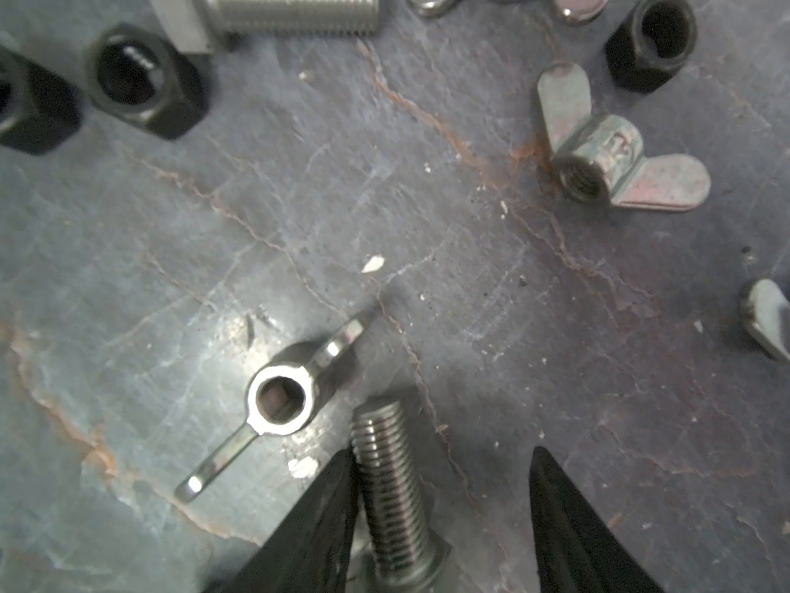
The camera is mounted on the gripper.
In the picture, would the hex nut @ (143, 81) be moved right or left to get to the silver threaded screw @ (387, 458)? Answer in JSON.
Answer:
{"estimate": "right"}
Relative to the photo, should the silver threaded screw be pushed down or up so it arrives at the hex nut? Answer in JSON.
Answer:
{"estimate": "up"}
